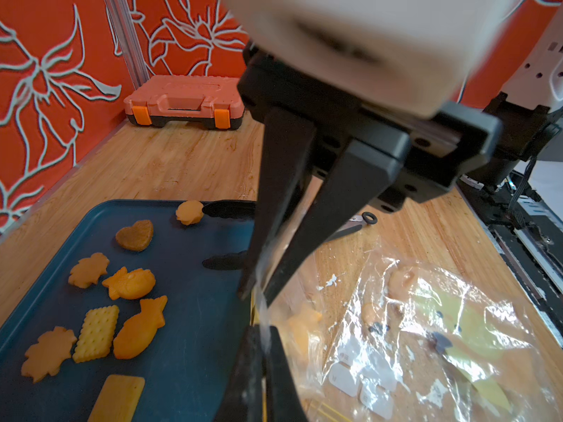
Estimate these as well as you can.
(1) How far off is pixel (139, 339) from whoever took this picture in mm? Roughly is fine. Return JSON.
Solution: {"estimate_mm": 232}
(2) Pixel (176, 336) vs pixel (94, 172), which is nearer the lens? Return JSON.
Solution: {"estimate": "pixel (176, 336)"}
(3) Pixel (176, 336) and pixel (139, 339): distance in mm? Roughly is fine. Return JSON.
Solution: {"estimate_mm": 35}
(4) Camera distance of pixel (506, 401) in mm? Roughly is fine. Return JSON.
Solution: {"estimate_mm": 237}
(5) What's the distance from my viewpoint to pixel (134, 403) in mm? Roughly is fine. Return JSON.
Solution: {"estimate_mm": 206}
